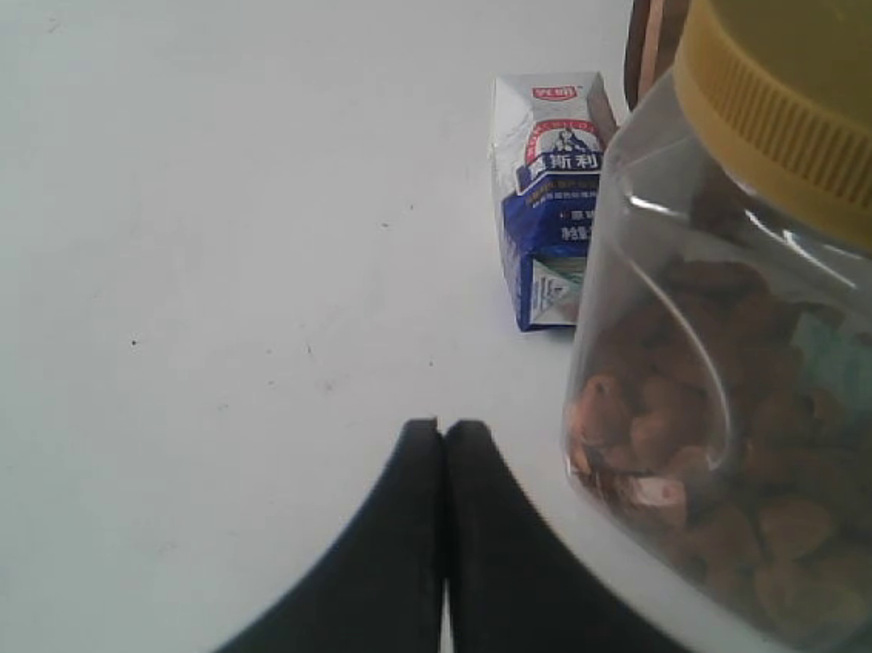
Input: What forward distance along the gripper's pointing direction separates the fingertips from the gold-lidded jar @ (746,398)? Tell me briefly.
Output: It's 1.1 in.
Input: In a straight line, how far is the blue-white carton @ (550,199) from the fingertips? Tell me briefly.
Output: 5.8 in, roughly.
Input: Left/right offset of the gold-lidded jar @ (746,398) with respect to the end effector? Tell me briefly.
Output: Something like 2.3 in right.
